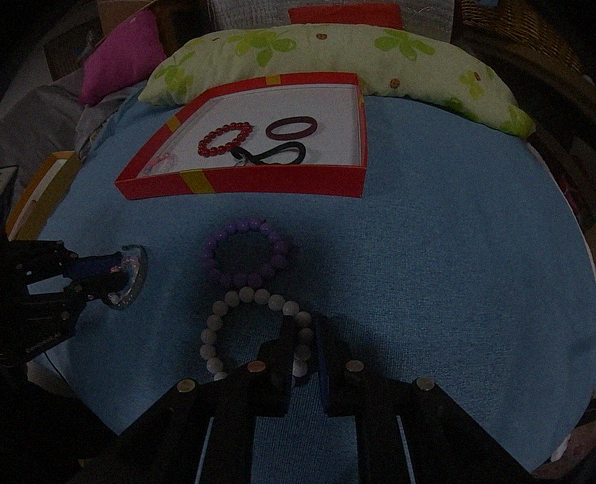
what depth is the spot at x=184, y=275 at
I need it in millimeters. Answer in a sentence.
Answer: The camera is 150 mm from the spot at x=184, y=275.
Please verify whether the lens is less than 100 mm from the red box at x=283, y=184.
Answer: no
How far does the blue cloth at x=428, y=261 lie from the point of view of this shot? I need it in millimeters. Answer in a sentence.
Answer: That's 139 mm.
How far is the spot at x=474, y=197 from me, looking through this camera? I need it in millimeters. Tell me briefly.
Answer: Somewhere near 168 mm.
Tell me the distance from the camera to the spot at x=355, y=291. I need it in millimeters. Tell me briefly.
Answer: 134 mm, roughly.
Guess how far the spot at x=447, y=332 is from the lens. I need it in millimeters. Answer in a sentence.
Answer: It's about 114 mm away.
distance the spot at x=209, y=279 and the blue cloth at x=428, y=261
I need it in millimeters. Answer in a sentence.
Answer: I'd say 148 mm.
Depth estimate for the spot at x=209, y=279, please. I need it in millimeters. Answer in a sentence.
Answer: The depth is 144 mm.
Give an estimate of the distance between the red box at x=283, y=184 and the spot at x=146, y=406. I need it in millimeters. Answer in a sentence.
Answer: They're about 193 mm apart.
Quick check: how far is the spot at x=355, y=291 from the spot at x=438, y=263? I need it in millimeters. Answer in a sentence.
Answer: I get 64 mm.
